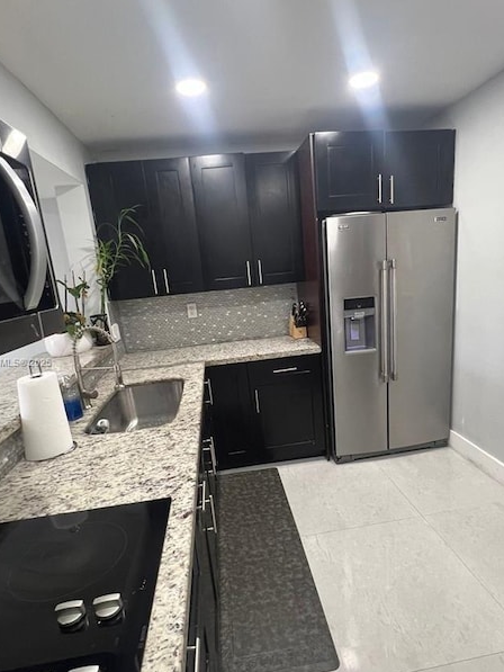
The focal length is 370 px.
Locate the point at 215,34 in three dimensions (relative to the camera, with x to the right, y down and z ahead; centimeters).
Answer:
(-15, -123, 164)

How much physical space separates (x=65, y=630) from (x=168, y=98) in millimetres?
2402

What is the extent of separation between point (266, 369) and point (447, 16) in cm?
204

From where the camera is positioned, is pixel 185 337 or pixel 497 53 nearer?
pixel 497 53

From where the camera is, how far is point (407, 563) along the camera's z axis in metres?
1.78

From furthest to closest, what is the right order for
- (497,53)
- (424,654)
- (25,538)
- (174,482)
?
(497,53), (424,654), (174,482), (25,538)

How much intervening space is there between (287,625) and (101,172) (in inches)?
115

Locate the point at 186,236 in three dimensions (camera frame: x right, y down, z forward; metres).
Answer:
(-0.48, -0.72, 2.84)

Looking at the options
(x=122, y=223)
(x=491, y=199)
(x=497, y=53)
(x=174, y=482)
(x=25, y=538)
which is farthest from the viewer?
(x=122, y=223)

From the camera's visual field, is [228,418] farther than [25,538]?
Yes

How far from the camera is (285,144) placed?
10.4 feet

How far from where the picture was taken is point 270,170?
284 cm

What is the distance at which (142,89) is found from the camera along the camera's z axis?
2.06m

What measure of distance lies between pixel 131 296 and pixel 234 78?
5.14 ft

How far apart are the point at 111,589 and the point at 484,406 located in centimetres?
260

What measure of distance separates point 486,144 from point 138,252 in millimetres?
2397

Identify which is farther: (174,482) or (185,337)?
(185,337)

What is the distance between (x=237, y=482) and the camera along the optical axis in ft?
8.67

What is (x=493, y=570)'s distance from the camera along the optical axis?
66.9 inches

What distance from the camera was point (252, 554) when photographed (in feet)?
6.34

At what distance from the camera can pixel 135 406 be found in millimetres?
2148

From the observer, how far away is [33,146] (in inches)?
75.7

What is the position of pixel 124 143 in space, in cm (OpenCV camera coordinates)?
(-92, -138, 287)
